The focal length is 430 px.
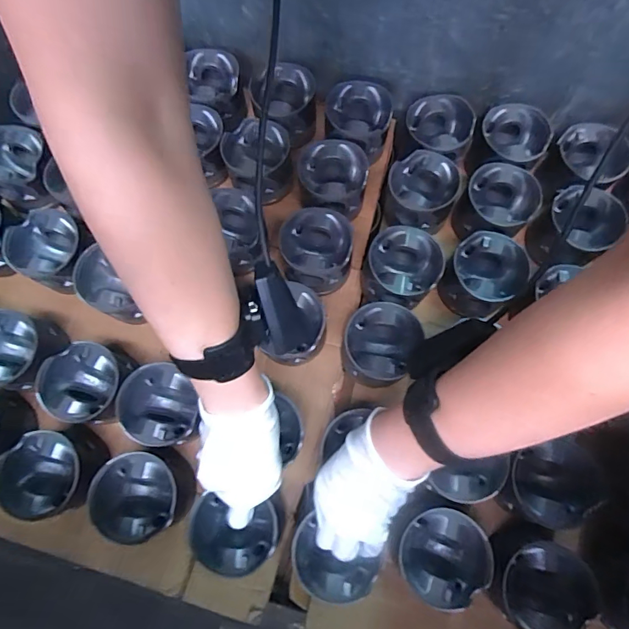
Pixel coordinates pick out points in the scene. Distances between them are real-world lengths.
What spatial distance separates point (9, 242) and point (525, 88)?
2.189ft

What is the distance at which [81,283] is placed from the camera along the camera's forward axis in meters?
0.504

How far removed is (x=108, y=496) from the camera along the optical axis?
0.459 meters

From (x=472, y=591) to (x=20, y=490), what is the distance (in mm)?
467

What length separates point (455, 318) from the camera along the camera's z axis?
56.1 centimetres

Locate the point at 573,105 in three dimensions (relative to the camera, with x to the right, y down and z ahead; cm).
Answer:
(33.8, -27.2, 56.4)

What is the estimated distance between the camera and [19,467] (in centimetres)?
46.8

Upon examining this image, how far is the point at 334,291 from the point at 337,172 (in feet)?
0.523

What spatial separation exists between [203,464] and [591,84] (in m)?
0.619

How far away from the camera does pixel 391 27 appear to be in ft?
1.708

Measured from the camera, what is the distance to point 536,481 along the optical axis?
1.497ft

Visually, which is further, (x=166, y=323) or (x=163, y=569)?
(x=163, y=569)

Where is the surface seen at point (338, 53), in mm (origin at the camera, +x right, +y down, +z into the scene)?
(31, -343, 568)

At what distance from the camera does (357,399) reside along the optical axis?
0.532m

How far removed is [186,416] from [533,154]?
0.538 meters

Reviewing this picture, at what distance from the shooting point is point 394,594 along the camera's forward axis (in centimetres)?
49.0

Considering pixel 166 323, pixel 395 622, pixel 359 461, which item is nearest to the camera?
pixel 166 323

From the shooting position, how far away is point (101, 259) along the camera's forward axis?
52.3cm

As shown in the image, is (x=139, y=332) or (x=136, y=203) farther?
(x=139, y=332)

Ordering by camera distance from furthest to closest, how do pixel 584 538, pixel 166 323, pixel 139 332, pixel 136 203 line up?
pixel 139 332, pixel 584 538, pixel 166 323, pixel 136 203

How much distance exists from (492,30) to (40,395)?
2.116 feet

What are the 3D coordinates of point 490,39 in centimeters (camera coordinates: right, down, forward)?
(20.4, -32.0, 50.3)

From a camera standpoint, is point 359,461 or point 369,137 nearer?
point 359,461
